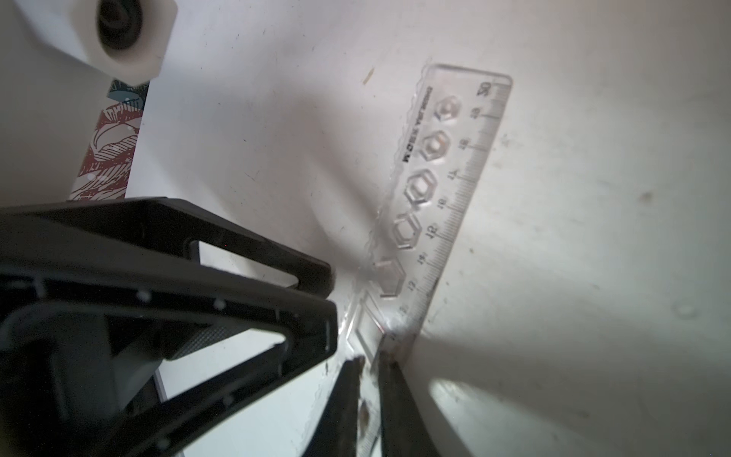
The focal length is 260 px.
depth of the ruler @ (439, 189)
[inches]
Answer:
3.6 in
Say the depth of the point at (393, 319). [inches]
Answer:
3.9 in
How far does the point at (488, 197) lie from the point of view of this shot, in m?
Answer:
0.080 m
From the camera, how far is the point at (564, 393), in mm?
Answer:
68 mm
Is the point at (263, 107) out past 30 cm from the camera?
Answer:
no
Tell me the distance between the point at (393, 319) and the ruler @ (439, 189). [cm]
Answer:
4.9 cm
